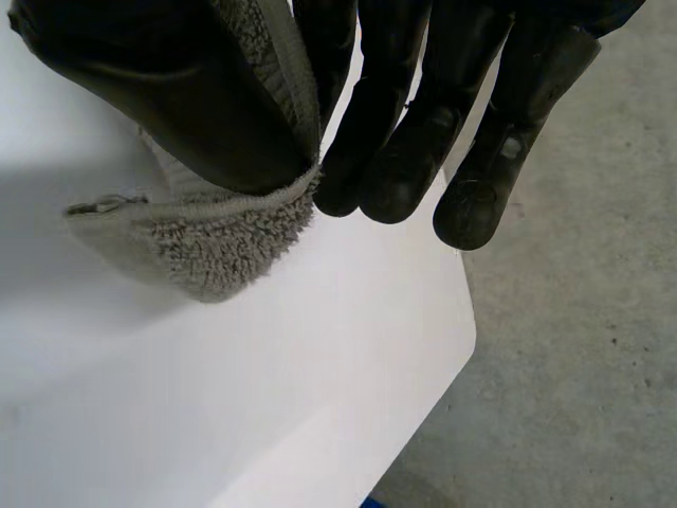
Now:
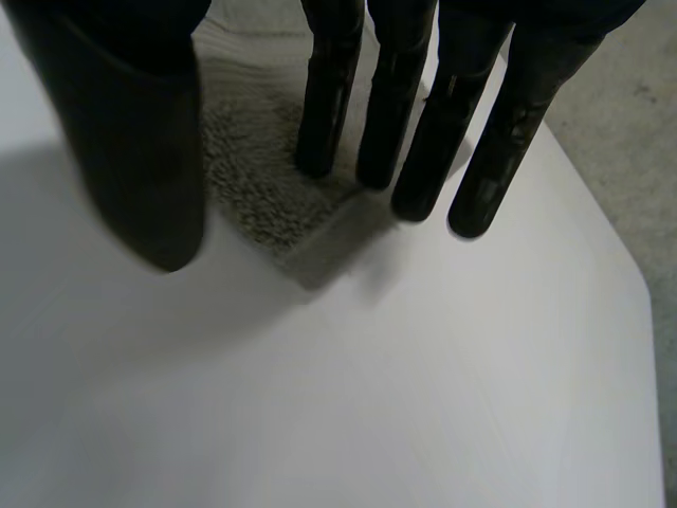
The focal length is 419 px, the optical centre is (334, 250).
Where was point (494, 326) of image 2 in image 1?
[298, 330]
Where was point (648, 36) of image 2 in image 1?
[531, 169]
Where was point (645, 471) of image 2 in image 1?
[380, 454]
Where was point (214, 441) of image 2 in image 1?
[92, 332]
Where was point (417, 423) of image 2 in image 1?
[212, 364]
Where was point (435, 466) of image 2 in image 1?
[214, 389]
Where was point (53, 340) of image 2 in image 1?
[32, 263]
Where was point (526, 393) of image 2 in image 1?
[302, 376]
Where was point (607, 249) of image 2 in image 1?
[450, 309]
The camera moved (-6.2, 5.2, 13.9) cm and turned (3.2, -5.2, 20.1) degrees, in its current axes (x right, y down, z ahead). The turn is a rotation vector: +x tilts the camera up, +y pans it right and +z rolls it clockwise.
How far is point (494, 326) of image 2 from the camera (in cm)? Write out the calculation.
Match in image 1: (298, 330)
Lens distortion: small
Corrected for the turn = (298, 330) rotated by (-3.2, 5.2, -20.1) degrees = (369, 355)
Parallax in x = 369 - 494 = -125 px
Pixels from centre = 369 - 334 = 35 px
Depth = (focal length * move right - pixels from centre * move ahead) / parallax = (419 * (-6.2) - 35 * 13.9) / (-125) = (-2597.8 - 486.5) / (-125) = -3084.3 / (-125) = 24.7 cm
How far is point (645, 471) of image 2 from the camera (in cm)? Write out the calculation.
Match in image 1: (380, 454)
Lens distortion: small
Corrected for the turn = (380, 454) rotated by (-3.2, 5.2, -20.1) degrees = (496, 451)
Parallax in x = 496 - 645 = -149 px
Pixels from centre = 496 - 334 = 162 px
Depth = (focal length * move right - pixels from centre * move ahead) / parallax = (419 * (-6.2) - 162 * 13.9) / (-149) = (-2597.8 - 2251.8) / (-149) = -4849.6 / (-149) = 32.5 cm
